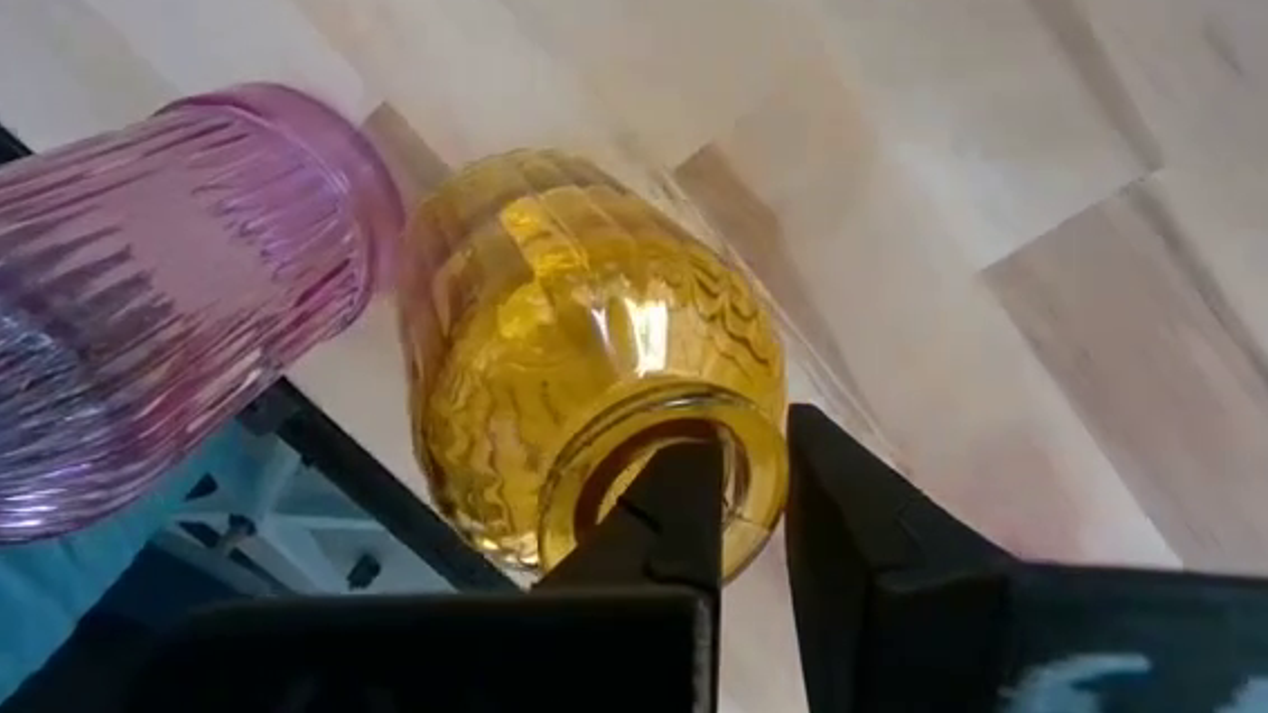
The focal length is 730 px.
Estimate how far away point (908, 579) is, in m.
0.060
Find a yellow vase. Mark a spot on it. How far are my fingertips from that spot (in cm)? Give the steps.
Where the fingertips would meet: at (749, 442), depth ≈ 10.9 cm
Yellow vase: at (585, 397), depth ≈ 10.0 cm
Forward = object depth - fingertip depth = 10.0 - 10.9 = -0.9 cm
Right of the fingertips ≈ -2.3 cm
Down from the fingertips ≈ -0.8 cm
Total distance = √(forward² + right² + down²) = √((-0.9)² + (-2.3)² + (-0.8)²) = 2.6 cm
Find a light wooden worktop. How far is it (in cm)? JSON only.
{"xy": [977, 115], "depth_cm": 15.5}
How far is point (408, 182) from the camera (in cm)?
18.3
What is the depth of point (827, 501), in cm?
7.8
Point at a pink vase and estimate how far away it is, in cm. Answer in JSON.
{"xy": [140, 297], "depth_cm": 12.3}
